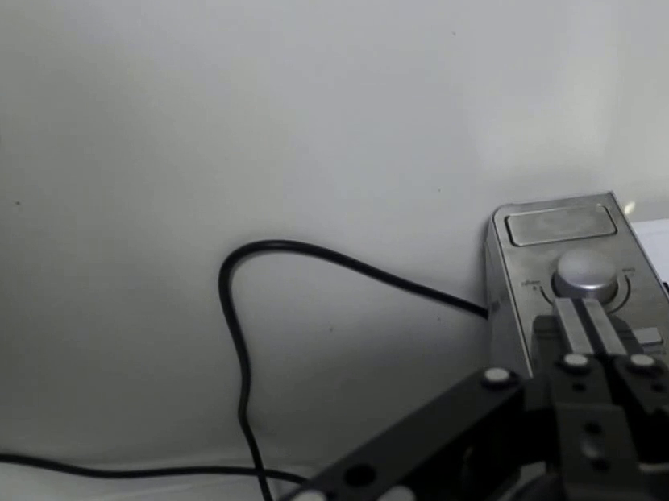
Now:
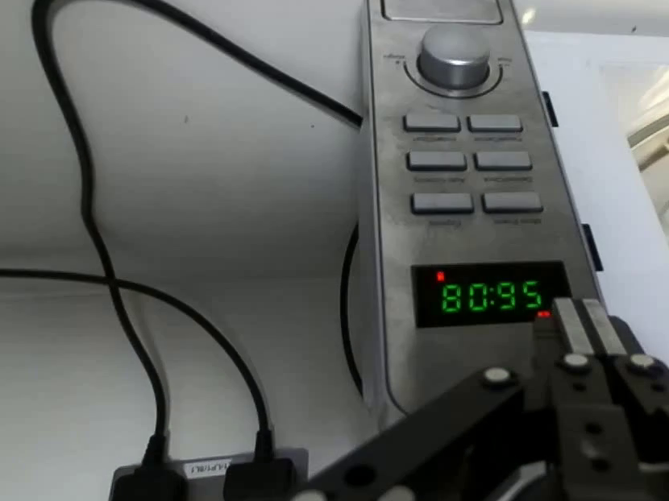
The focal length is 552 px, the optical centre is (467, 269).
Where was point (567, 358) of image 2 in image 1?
on the gripper
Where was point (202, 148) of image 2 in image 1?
[343, 349]
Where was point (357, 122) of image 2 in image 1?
[482, 314]
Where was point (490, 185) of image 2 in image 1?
hidden
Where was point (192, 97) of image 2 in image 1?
[337, 311]
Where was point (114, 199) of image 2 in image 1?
[265, 399]
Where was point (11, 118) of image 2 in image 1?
[192, 348]
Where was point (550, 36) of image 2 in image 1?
[655, 225]
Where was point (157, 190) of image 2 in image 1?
[302, 387]
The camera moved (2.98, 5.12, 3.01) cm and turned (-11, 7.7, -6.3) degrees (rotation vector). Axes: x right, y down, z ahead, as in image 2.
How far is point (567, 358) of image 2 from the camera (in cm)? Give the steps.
In image 1: it moves with the camera, so can't triangulate
Depth by eye ≈ 12.5 cm
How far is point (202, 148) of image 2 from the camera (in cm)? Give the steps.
In image 1: (343, 349)
Lens distortion: small
With the camera's turn undone = (343, 349) rotated by (11, -7.7, 6.3) degrees = (261, 225)
Disparity in y = 225 - 148 = 77 px
Pixels from centre = 225 - 269 = -44 px
Depth = (focal length × move down - pixels from centre × move ahead) / disparity = (552 × 5.12 - (-44) × 3.01) / 77 = (2826.24 - (-132.44)) / 77 = 2958.68 / 77 = 38.4 cm
